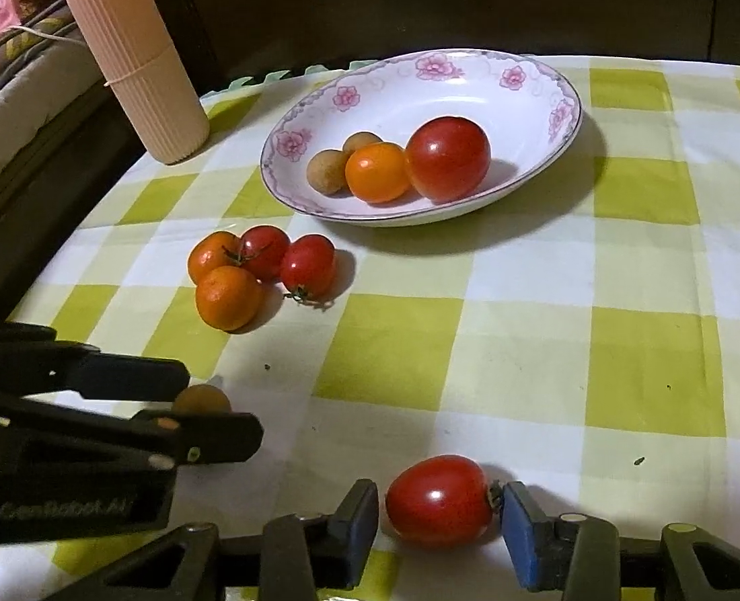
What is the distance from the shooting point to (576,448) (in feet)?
0.531

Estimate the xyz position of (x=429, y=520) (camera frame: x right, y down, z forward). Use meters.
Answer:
(0.015, 0.057, 0.122)

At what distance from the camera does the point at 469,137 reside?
8.84 inches

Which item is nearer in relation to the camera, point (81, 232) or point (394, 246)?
point (394, 246)

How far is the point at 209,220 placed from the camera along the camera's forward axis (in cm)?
31.8

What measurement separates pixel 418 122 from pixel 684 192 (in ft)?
0.551

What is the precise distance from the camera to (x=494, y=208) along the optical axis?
0.250 meters

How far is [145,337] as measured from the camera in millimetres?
264

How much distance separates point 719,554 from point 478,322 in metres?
0.151

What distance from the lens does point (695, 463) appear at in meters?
0.142

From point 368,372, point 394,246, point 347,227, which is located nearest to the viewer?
point 368,372

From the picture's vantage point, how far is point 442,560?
0.492 ft

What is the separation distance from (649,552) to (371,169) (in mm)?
215

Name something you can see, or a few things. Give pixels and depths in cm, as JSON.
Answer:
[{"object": "small tomato", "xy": [438, 500], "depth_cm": 12.2}]

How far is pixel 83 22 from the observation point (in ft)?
0.923

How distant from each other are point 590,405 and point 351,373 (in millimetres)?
98

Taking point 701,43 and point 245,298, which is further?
point 701,43

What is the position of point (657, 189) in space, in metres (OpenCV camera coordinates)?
(0.147, -0.063, 0.229)
